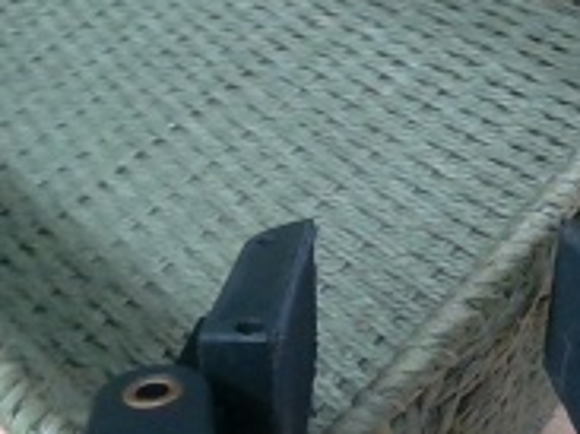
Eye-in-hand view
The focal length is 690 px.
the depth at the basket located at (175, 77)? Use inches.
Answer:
12.6 in
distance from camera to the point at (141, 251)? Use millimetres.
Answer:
259 mm
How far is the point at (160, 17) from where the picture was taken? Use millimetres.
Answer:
351 mm
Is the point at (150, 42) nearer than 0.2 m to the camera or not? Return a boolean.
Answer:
false
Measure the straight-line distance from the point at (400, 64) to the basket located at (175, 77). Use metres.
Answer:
0.101 m
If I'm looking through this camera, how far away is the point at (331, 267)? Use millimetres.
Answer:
239 mm
